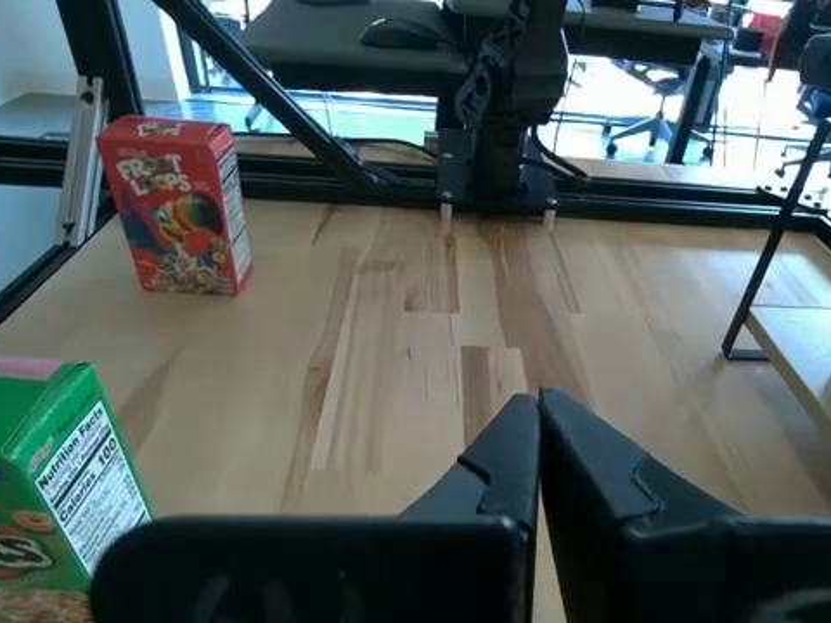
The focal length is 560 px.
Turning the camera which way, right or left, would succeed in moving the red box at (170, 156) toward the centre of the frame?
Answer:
left
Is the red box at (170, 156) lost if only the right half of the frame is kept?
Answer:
yes
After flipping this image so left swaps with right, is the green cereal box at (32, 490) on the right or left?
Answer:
right
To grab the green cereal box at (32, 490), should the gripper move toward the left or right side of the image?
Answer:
left
